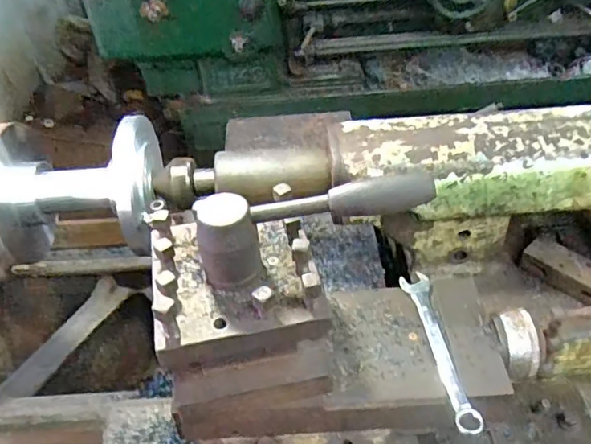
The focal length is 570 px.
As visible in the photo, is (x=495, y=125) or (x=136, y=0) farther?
(x=136, y=0)

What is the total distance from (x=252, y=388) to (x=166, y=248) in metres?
0.146

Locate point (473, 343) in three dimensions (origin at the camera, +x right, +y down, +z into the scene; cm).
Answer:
(17.4, 11.9, 55.6)

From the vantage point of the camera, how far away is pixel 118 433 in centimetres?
63.3

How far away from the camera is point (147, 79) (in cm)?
203.5

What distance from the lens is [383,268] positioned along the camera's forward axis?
28.68 inches

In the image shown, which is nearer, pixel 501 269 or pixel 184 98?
pixel 501 269

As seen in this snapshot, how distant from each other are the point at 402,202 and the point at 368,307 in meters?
0.194

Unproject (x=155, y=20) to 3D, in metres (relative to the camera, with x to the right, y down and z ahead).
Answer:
(-0.453, -0.650, 1.820)

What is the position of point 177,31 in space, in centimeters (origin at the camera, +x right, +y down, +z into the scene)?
(-38.8, -62.6, 185.9)

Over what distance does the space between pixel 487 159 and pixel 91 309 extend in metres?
0.662

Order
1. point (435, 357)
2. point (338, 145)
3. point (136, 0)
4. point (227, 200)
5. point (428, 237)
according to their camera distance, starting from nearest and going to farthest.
point (227, 200) → point (435, 357) → point (338, 145) → point (428, 237) → point (136, 0)

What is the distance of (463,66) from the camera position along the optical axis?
2295 millimetres

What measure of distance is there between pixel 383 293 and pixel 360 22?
1647mm

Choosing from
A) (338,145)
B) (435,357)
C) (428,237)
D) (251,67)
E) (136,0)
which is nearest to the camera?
(435,357)

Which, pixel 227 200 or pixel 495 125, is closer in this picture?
pixel 227 200

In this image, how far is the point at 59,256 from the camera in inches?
36.25

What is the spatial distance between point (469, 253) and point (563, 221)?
0.137m

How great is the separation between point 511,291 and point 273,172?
13.33 inches

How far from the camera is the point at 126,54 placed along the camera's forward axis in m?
1.895

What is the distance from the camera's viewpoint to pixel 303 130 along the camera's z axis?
975mm

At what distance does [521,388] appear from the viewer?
64.1cm

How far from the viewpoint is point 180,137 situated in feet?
7.033
